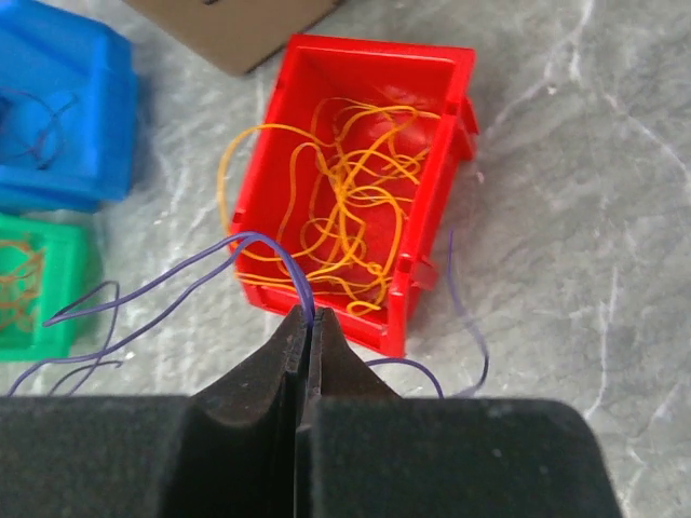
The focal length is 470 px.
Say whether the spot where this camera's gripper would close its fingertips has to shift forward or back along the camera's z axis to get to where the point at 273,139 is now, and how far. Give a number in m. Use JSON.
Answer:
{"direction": "forward", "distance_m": 0.144}

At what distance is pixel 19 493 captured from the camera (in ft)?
0.094

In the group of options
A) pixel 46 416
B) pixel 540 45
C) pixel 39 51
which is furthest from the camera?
pixel 39 51

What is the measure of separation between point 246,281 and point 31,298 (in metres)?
0.293

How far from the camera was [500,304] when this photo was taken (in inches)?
12.03

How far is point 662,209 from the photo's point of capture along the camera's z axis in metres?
0.280

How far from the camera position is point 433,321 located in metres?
0.319

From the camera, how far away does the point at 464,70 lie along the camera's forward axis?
252 mm

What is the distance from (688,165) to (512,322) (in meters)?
0.136

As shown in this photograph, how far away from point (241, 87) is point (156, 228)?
14.6 centimetres

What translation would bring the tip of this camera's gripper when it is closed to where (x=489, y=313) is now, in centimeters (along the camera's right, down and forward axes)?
(10.4, 1.7, 15.8)

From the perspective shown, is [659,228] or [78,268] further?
[78,268]

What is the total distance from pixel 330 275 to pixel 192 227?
0.156m

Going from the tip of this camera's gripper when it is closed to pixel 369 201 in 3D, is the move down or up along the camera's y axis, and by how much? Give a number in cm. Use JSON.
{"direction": "up", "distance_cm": 6.0}

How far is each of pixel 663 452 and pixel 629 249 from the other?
4.54 inches

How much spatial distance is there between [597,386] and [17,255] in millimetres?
533

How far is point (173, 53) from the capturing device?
0.437 meters

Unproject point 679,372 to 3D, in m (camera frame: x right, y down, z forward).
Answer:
(0.187, 0.064, 0.267)

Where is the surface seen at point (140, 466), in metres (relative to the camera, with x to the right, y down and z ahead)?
(-0.013, 0.014, 0.030)

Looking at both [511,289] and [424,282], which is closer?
[424,282]

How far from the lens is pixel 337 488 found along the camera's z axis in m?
0.029

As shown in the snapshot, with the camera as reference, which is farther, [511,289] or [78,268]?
[78,268]

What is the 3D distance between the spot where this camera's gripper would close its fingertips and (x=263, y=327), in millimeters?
225

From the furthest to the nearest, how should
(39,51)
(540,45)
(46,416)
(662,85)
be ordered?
1. (39,51)
2. (540,45)
3. (662,85)
4. (46,416)

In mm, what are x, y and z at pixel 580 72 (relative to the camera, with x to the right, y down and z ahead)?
(152, -121, 306)

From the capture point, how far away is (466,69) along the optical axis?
0.824ft

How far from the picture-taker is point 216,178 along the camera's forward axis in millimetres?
400
